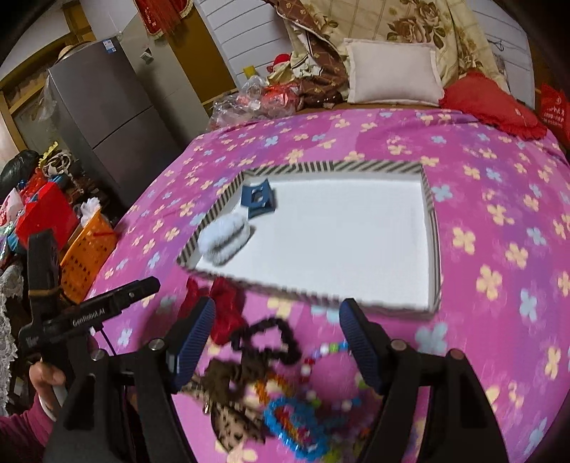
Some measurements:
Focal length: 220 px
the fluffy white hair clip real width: 0.060 meters
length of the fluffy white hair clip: 0.089 meters
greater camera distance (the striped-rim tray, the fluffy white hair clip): The fluffy white hair clip
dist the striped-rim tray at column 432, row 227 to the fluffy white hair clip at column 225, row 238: 0.268 meters
